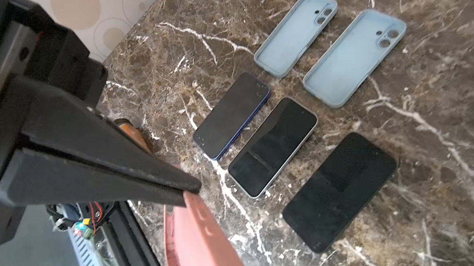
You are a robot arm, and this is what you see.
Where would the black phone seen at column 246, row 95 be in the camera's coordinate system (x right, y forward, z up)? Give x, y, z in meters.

0.007, 0.449, 0.073

